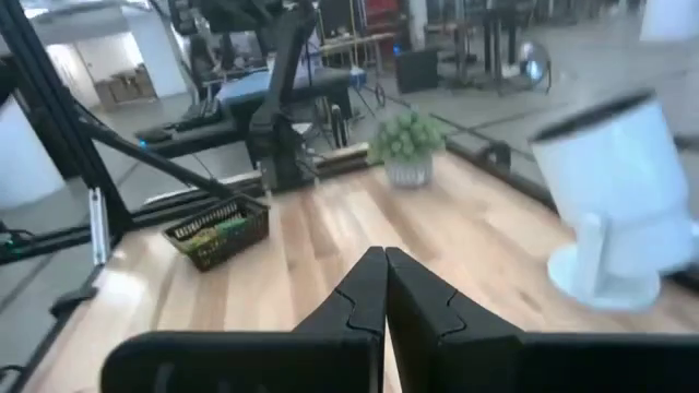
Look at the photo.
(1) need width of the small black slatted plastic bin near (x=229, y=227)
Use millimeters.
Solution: roughly 146 millimeters
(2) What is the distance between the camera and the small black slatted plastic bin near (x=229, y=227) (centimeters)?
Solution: roughly 56.8 centimeters
